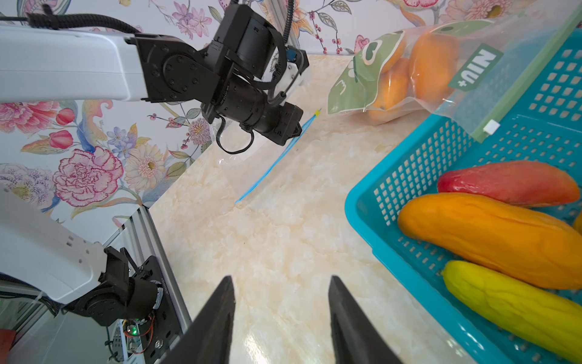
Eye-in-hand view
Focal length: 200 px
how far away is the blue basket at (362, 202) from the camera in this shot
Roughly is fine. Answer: 10 inches
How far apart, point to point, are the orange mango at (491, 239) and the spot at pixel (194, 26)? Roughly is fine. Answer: 29 inches
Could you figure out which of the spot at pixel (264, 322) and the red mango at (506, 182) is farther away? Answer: The spot at pixel (264, 322)
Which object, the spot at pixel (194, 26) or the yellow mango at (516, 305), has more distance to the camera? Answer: The spot at pixel (194, 26)
